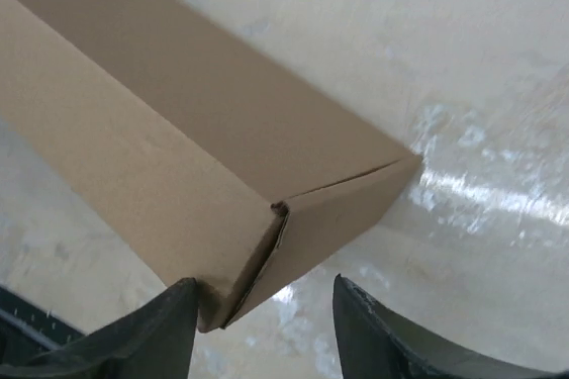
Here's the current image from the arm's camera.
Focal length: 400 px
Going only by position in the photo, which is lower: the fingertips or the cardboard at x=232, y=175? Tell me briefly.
The fingertips are lower in the photo.
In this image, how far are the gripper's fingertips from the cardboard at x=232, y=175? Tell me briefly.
It measures 4.2 centimeters.
